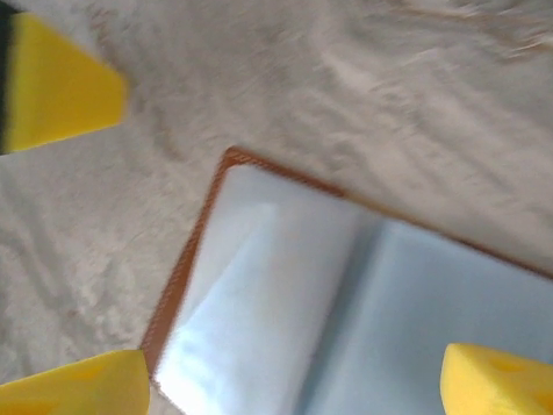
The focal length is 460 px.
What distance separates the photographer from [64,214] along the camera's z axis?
0.242 metres

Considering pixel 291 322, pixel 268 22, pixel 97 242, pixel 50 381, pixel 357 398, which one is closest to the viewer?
pixel 50 381

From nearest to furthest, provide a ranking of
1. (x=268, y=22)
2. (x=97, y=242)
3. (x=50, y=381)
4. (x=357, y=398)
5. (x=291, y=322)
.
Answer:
(x=50, y=381) < (x=357, y=398) < (x=291, y=322) < (x=268, y=22) < (x=97, y=242)

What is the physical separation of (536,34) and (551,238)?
69mm

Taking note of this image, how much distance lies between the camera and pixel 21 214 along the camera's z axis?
0.849 feet

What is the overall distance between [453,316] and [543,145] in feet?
0.203

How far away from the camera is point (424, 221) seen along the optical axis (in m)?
0.156

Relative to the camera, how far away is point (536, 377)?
74mm

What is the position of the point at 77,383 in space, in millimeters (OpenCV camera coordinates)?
(-34, 30, 78)

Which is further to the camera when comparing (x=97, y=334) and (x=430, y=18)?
(x=97, y=334)

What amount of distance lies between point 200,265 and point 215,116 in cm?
6.7

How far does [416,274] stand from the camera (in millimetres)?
149

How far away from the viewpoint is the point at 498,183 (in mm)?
146

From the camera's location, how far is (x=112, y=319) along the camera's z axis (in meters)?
0.216

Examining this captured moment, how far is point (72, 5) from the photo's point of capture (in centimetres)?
26.7

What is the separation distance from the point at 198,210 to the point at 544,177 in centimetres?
13.5

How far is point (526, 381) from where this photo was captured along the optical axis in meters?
0.073

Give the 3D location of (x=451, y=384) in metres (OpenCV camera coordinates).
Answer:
(0.035, 0.035, 0.090)

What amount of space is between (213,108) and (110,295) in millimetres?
101

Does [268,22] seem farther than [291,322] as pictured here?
Yes

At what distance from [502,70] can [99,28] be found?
0.211 meters

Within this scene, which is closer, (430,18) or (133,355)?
(133,355)

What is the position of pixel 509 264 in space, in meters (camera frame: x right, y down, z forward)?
(0.074, 0.018, 0.142)
